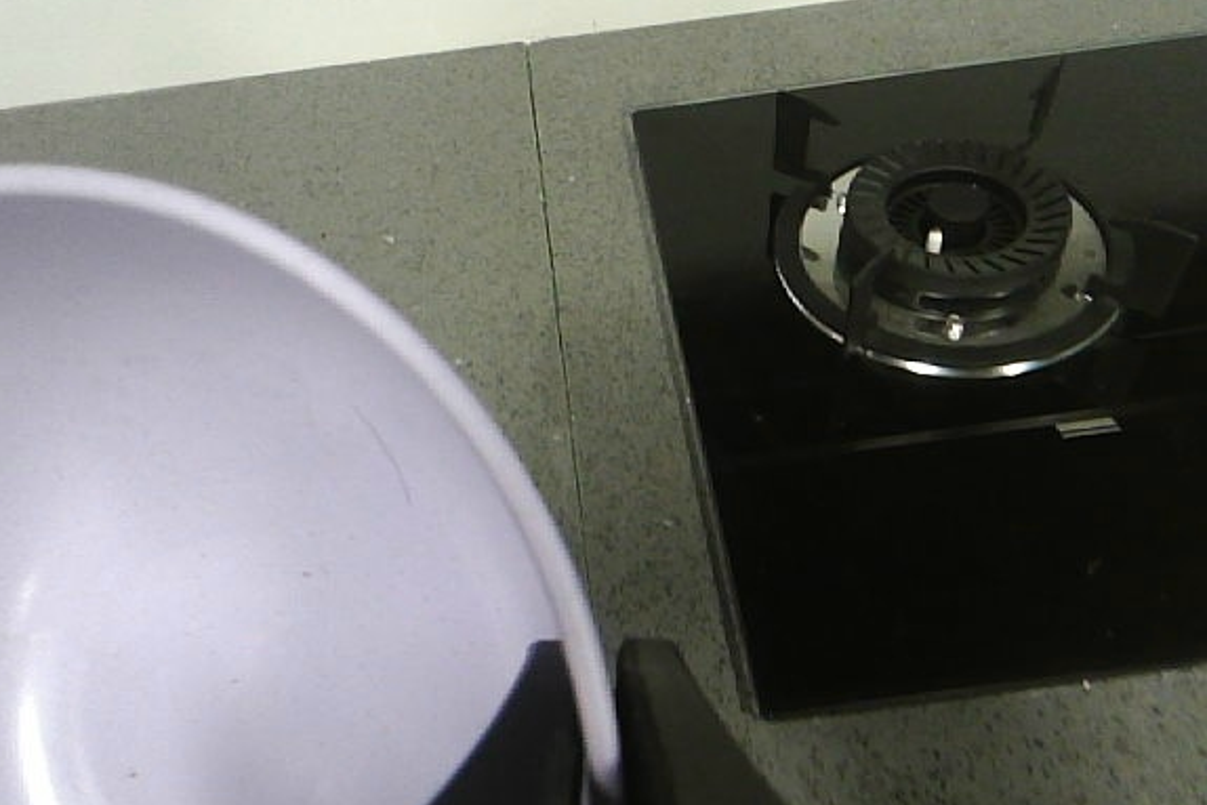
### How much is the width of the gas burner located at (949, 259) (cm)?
16.2

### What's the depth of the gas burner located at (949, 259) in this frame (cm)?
49.4

